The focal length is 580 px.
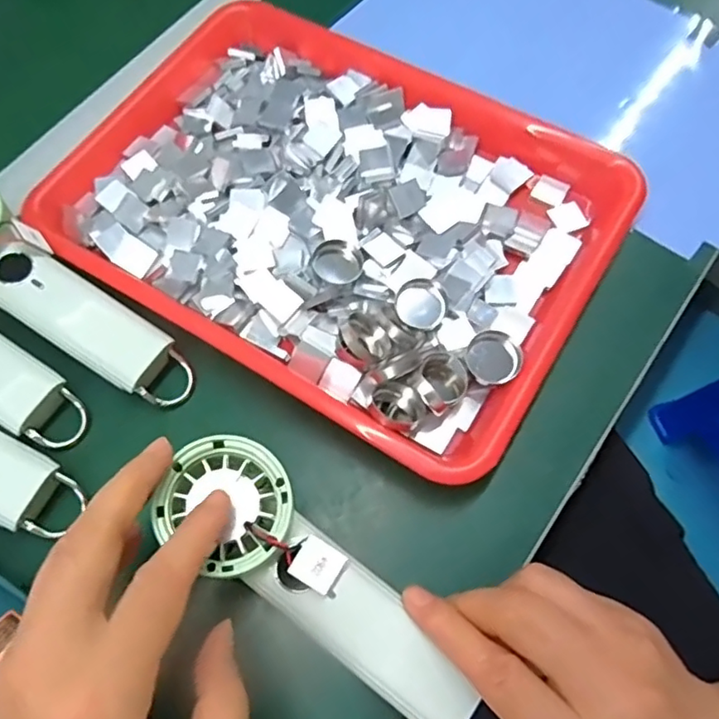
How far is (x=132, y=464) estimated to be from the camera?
241 millimetres

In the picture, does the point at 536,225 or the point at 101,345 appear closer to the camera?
the point at 101,345

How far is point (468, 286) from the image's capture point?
14.23 inches

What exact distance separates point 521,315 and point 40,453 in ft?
0.941

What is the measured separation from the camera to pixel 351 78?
0.432m

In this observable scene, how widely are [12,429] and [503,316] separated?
0.290 m

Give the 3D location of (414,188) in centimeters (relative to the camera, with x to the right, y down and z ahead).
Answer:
(3.4, -10.8, 38.1)

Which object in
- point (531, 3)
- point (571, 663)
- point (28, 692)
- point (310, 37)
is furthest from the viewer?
point (531, 3)

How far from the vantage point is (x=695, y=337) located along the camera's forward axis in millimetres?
1274

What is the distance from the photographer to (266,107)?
16.77 inches

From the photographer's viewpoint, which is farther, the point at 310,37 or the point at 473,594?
the point at 310,37

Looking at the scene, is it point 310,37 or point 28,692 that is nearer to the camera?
point 28,692

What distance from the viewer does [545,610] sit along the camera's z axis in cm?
24.2

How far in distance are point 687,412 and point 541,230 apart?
0.823 metres

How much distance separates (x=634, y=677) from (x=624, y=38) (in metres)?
0.502

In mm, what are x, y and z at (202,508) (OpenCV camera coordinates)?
(-66, 62, 238)

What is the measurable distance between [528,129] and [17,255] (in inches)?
13.19

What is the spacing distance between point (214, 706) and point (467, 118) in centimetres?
38.9

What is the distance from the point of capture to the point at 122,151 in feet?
1.331

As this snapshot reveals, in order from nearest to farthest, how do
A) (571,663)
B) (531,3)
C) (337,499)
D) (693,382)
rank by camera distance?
(571,663), (337,499), (531,3), (693,382)

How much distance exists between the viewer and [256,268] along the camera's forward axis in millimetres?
360

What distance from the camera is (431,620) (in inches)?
10.24

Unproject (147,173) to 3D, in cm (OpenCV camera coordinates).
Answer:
(-14.1, -12.3, 39.0)
